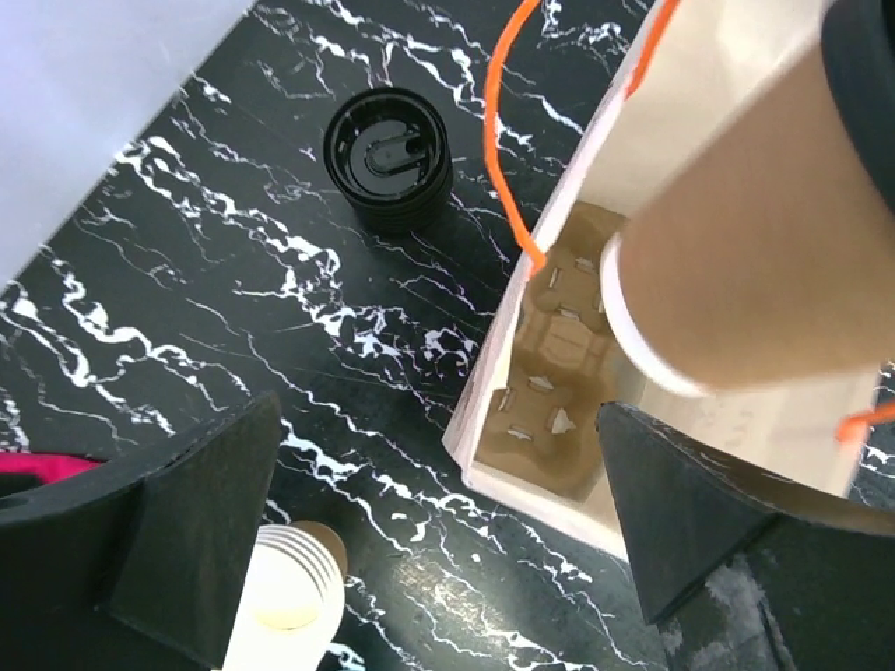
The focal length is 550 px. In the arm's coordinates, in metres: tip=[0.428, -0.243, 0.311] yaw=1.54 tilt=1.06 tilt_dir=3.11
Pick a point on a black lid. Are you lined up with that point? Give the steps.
Black lid: pixel (386, 153)
Where the gripper would land if lowered straight down: (445, 433)
Gap right in the image: about -0.045 m
Gap up in the image: about 0.204 m
Image right, in the arm's axes = (cos(yaw), sin(yaw)) = (cos(1.54), sin(1.54)) = (0.031, 1.000)
Image up, in the arm's axes = (-sin(yaw), cos(yaw)) = (-1.000, 0.031)
Move = gap right * image right + gap up * image up = -0.045 * (0.031, 1.000) + 0.204 * (-1.000, 0.031) = (-0.205, -0.039) m
New position = tip + move = (0.428, -0.243) + (-0.205, -0.039) = (0.223, -0.282) m
Distance to move = sqrt((-0.205)^2 + (-0.039)^2) = 0.209 m
Lined up (within 0.02 m)? 0.209 >= 0.02, so no
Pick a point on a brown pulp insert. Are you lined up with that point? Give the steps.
Brown pulp insert: pixel (539, 434)
Where the gripper would land if lowered straight down: (445, 433)
Gap right in the image: about 0.074 m
Gap up in the image: about 0.001 m
Image right, in the arm's axes = (cos(yaw), sin(yaw)) = (cos(1.54), sin(1.54)) = (0.031, 1.000)
Image up, in the arm's axes = (-sin(yaw), cos(yaw)) = (-1.000, 0.031)
Move = gap right * image right + gap up * image up = 0.074 * (0.031, 1.000) + 0.001 * (-1.000, 0.031) = (0.001, 0.074) m
New position = tip + move = (0.428, -0.243) + (0.001, 0.074) = (0.429, -0.169) m
Distance to move = sqrt(0.001^2 + 0.074^2) = 0.074 m
Lined up (within 0.02 m)? 0.074 >= 0.02, so no
